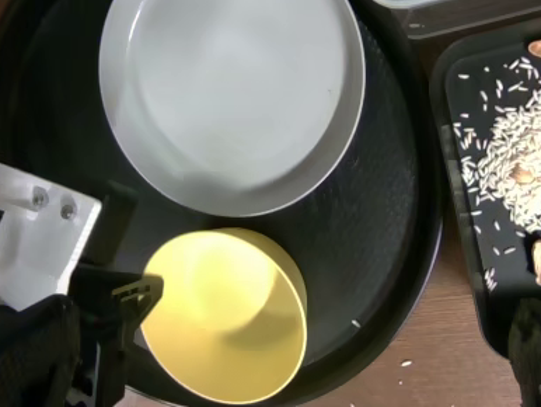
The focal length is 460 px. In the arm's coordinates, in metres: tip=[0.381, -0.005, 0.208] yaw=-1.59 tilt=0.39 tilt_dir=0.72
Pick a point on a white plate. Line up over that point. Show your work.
White plate: pixel (224, 62)
Going straight down, the gripper lands at: (379, 161)
Gap right in the picture ≈ -0.107 m
Gap up in the picture ≈ 0.065 m
Picture right, in the arm's axes = (cos(yaw), sin(yaw)) = (cos(-1.59), sin(-1.59)) = (-0.019, -1.000)
Picture up, in the arm's axes = (-sin(yaw), cos(yaw)) = (1.000, -0.019)
Move = gap right * picture right + gap up * picture up = -0.107 * (-0.019, -1.000) + 0.065 * (1.000, -0.019) = (0.067, 0.106) m
New position = tip + move = (0.381, -0.005) + (0.067, 0.106) = (0.448, 0.101) m
Length of the move = sqrt(0.067^2 + 0.106^2) = 0.125 m
Lined up before moving (within 0.02 m)? 0.125 >= 0.02, so no
